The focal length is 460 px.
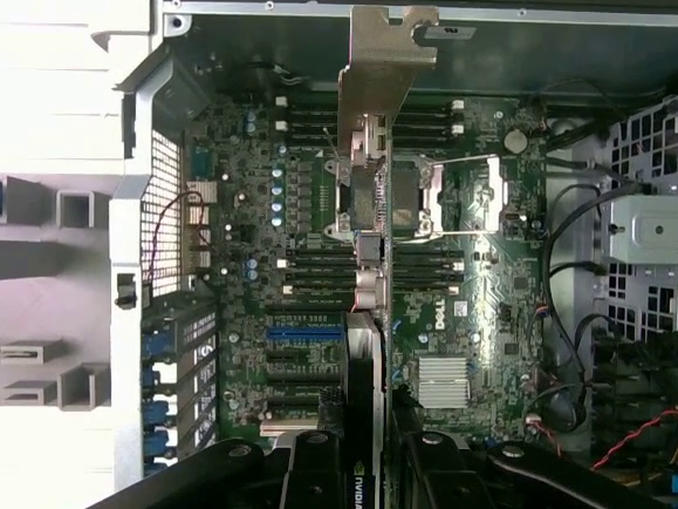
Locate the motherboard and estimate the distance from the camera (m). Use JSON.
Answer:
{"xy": [487, 317], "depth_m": 0.402}

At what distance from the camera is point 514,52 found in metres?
0.308

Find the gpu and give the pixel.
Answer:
(369, 275)

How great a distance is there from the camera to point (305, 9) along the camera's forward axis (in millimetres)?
249

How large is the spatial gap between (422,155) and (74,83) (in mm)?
318

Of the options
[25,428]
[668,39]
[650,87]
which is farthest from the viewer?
[25,428]

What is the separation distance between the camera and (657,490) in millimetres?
307

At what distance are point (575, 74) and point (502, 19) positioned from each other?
13.7 centimetres

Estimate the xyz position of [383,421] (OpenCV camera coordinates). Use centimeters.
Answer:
(1.3, 4.9, 13.4)

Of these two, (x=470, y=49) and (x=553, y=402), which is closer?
(x=470, y=49)

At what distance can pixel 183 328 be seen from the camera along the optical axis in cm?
30.1

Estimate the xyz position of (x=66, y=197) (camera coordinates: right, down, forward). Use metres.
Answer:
(-0.220, -0.046, 0.372)

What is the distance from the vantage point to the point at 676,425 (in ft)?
1.046

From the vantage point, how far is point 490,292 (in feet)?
1.317

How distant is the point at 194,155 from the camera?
385 millimetres

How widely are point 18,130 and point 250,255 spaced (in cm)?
24.2

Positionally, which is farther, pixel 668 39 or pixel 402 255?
pixel 402 255

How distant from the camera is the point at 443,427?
401mm

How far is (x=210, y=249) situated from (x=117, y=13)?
0.190 meters
